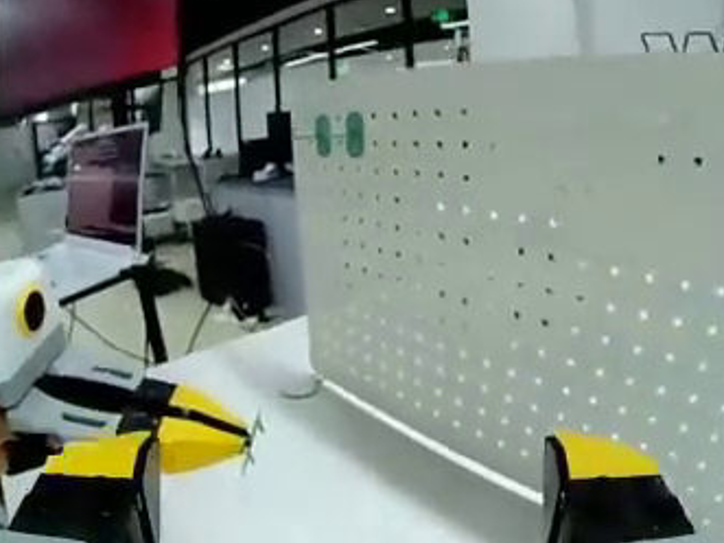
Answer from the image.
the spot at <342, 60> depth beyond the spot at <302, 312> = 1804 mm
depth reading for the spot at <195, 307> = 2915 mm
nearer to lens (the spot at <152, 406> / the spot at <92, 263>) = the spot at <152, 406>
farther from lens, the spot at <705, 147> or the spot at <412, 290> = the spot at <412, 290>
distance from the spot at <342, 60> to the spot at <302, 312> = 2981 mm
